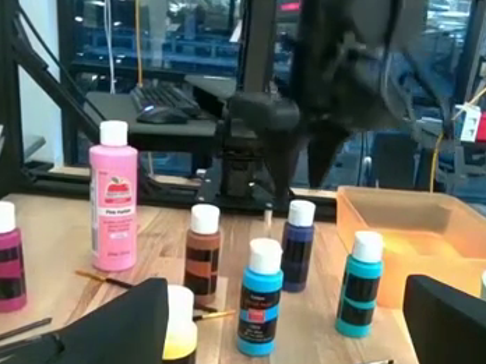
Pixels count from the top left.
An instruction says 'move ___ from the small paint bottle @ <263, 276> to reach the tall pink bottle @ <111, 156>' in the camera's view. Which word would make it wrong, right or left? -> right
If the gripper shifted slightly right, as seen from its camera, would its distance to the tall pink bottle @ <111, 156> become smaller or larger? -> larger
